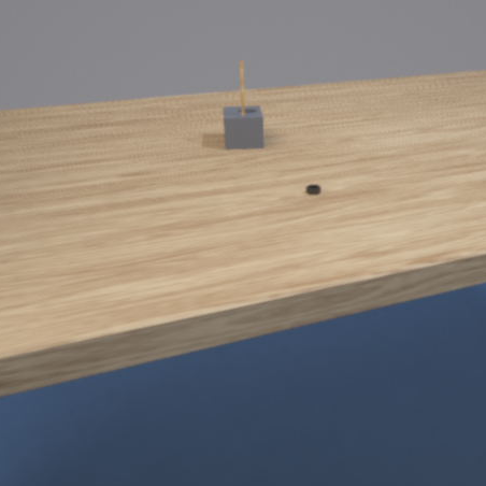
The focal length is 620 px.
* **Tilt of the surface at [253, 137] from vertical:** 0°
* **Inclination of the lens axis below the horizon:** 24°
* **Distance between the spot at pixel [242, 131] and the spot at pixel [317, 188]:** 19 cm
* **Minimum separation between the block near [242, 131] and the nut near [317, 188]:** 17 cm
